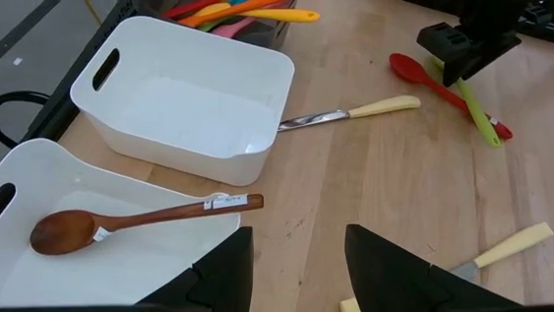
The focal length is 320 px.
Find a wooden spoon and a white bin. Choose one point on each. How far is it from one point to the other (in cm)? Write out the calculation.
Wooden spoon: at (66, 231), depth ≈ 28.5 cm
White bin: at (184, 106), depth ≈ 39.3 cm
Offset across the image ≈ 15.8 cm
Depth offset = 39.3 − 28.5 = 10.8 cm
Distance = √(offset across the image² + depth offset²) = √(15.8² + 10.8²) = 19.1 cm
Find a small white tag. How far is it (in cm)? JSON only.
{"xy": [101, 234], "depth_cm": 27.6}
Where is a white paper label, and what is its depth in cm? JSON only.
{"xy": [230, 201], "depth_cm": 24.6}
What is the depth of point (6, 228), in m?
0.264
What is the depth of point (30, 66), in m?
1.455
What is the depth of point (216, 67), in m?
0.376
